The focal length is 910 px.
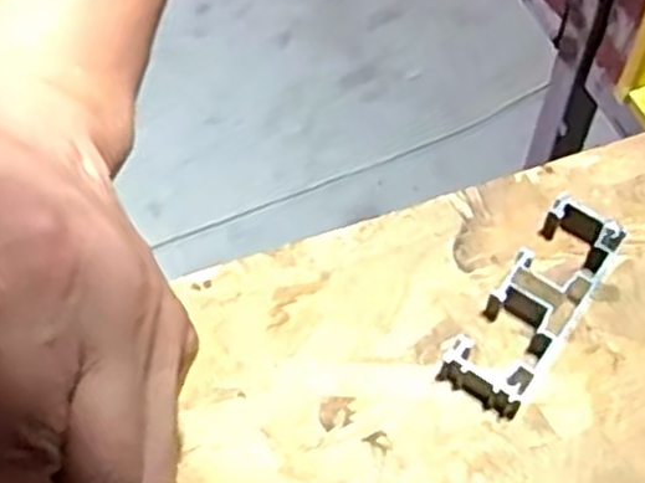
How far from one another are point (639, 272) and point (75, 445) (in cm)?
24.1

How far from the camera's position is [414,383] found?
1.102 feet

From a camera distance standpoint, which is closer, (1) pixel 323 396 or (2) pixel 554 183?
(1) pixel 323 396

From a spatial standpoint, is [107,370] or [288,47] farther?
[288,47]

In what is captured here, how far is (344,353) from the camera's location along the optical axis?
0.341 m

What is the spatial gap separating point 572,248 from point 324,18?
1.568 m

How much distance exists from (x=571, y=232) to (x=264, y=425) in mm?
145

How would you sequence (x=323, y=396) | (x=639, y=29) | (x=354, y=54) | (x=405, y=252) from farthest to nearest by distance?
(x=354, y=54) > (x=639, y=29) > (x=405, y=252) > (x=323, y=396)

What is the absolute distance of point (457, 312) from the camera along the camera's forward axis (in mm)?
351

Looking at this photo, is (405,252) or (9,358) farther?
(405,252)

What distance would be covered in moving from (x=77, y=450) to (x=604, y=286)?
0.743 ft

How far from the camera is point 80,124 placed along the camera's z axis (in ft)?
0.881

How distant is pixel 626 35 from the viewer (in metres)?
0.547

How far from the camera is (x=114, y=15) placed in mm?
289

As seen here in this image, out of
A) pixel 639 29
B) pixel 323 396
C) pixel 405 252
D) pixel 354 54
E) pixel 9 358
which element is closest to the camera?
pixel 9 358

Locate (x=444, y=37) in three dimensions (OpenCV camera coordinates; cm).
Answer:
(22.1, -36.9, 163.5)

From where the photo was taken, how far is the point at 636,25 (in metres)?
0.533

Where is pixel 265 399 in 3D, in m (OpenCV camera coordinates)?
(-0.020, 0.057, 0.333)

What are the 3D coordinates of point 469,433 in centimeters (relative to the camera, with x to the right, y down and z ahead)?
(5.3, 6.9, 32.4)

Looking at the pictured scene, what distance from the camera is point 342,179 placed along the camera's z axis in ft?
5.600

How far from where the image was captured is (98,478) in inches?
8.25

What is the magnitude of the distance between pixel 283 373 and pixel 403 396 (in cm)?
4.5

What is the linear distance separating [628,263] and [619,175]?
0.042 meters
